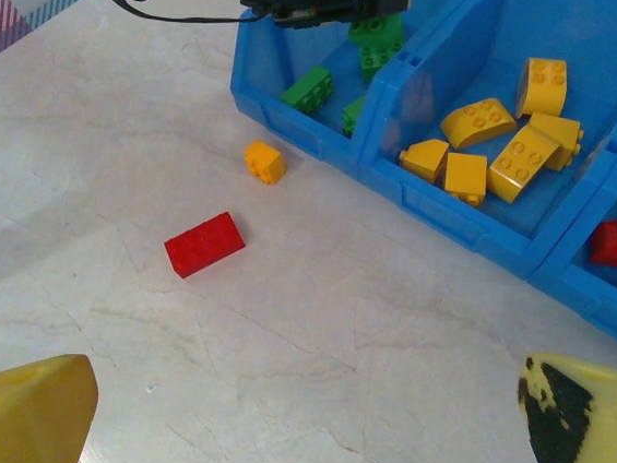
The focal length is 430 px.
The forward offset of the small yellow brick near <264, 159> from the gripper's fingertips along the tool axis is 31 cm.
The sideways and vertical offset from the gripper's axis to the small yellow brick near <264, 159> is 3 cm left and 6 cm down.
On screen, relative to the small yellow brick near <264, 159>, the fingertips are lower.
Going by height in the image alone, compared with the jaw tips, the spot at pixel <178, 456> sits lower.
